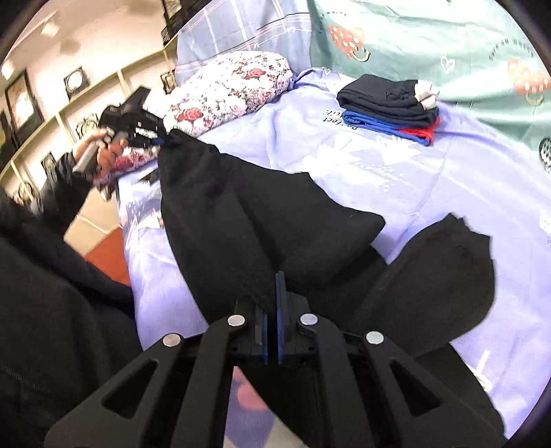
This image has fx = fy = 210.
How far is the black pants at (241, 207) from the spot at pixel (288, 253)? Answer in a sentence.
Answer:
Measured in 3D, the distance from the black pants at (241, 207) to the spot at pixel (288, 253) is 89 millimetres.
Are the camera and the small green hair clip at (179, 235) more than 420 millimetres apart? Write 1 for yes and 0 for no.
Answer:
I can't answer that: there isn't a small green hair clip in the photo.
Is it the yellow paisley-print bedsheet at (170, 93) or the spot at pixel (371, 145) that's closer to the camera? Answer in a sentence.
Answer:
I don't see any yellow paisley-print bedsheet in this image.
